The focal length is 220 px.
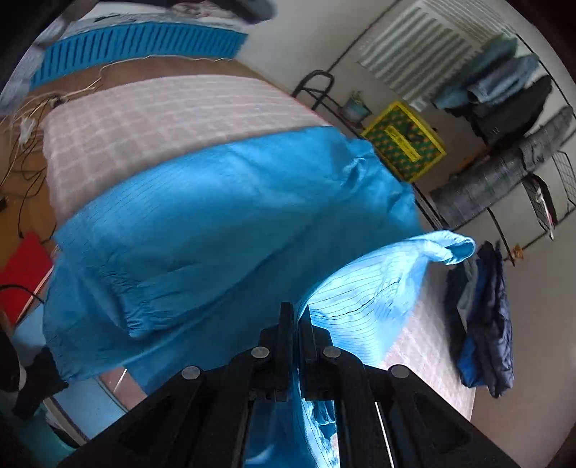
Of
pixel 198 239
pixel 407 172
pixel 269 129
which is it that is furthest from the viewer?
pixel 407 172

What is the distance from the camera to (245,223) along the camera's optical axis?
22.2cm

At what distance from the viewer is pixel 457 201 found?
0.730 m

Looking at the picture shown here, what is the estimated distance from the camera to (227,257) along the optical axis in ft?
0.632

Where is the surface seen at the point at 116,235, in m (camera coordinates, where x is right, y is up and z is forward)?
(-0.146, 0.012, 0.147)

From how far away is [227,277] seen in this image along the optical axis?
18.2 centimetres

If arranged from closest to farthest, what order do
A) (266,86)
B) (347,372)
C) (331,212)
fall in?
(347,372)
(331,212)
(266,86)

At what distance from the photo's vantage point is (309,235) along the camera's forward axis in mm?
260

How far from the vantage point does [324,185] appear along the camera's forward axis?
0.335 meters

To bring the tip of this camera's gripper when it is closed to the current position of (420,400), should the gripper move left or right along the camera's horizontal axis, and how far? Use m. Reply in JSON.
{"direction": "right", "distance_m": 0.043}

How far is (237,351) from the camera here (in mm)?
158

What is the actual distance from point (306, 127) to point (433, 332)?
52.5 centimetres

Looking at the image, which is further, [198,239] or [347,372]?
[198,239]

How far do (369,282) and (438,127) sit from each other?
1220 millimetres

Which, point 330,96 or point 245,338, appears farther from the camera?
point 330,96

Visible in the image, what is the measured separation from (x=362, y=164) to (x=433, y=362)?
431 millimetres

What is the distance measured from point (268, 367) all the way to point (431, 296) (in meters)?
0.439

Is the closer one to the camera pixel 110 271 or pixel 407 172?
pixel 110 271

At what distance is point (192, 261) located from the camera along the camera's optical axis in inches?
6.84

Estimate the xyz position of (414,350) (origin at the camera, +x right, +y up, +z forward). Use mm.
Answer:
(199, -159, 283)

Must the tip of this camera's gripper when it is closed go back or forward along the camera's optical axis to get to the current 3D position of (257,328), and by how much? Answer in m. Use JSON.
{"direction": "forward", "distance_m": 0.047}

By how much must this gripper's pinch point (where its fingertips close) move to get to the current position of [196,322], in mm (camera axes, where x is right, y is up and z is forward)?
(-71, -18, 22)

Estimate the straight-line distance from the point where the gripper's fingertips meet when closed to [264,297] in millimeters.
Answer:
68

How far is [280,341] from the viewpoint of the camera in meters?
0.091

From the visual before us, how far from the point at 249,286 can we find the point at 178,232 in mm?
80

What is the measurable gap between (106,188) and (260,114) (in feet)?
1.136

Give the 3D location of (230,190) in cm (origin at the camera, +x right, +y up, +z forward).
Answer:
(-6.3, 6.6, 23.3)
